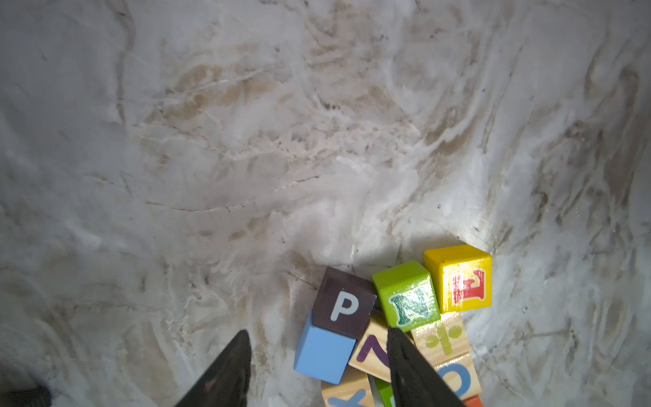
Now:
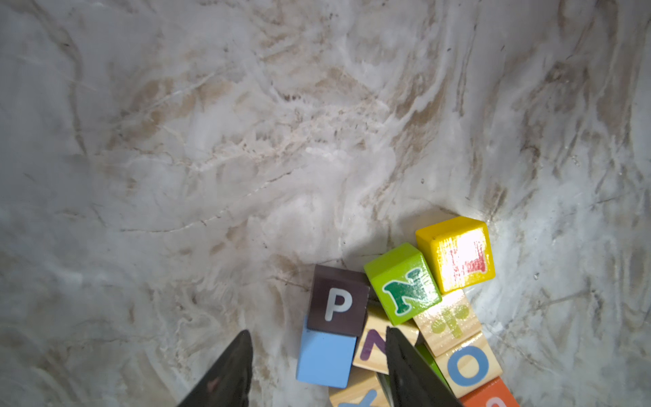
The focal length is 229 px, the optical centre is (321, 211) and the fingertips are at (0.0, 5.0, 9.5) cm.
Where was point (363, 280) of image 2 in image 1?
[370, 288]
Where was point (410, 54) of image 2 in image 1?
[448, 87]
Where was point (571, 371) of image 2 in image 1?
[540, 400]
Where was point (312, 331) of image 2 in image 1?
[316, 327]
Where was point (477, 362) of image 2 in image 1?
[461, 378]
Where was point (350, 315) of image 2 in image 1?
[354, 319]
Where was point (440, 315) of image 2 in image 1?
[436, 332]
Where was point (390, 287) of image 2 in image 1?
[396, 299]
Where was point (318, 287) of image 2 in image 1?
[329, 288]
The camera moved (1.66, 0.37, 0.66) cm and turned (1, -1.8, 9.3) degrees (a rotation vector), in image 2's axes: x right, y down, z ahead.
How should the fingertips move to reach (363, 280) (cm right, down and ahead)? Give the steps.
Same point in image 1: (370, 288)
Lens distortion: small
Without the rotation = (370, 288) rotated by (-1, 1.8, -9.3) degrees = (390, 283)
Disparity in x = 390 - 363 = 27 px
Pixels from centre = 390 - 321 = 69 px
Depth = (focal length * move right - pixels from centre * move ahead) / disparity = (229 * 1.66 - 69 * 0.66) / 27 = (380.14 - 45.54) / 27 = 334.6 / 27 = 12.4 cm
Right of the camera ≈ 2.3 cm
Down from the camera ≈ 3.5 cm
From the fingertips = (right, down, depth) - fingertips = (2.3, 3.5, 12.4) - (0.0, 5.0, 9.5) = (2.3, -1.5, 2.9) cm
If I closed now, would that point be between the fingertips? no
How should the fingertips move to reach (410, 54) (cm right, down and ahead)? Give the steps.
Same point in image 1: (448, 87)
Lens distortion: small
Without the rotation = (448, 87) rotated by (-1, 1.8, -9.3) degrees = (434, 71)
Disparity in x = 434 - 410 = 24 px
Pixels from centre = 434 - 321 = 113 px
Depth = (focal length * move right - pixels from centre * move ahead) / disparity = (229 * 1.66 - 113 * 0.66) / 24 = (380.14 - 74.58) / 24 = 305.56 / 24 = 12.7 cm
Right of the camera ≈ 5.0 cm
Down from the camera ≈ -8.2 cm
From the fingertips = (right, down, depth) - fingertips = (5.0, -8.2, 12.7) - (0.0, 5.0, 9.5) = (5.0, -13.2, 3.2) cm
If I closed now, would that point be between the fingertips? no
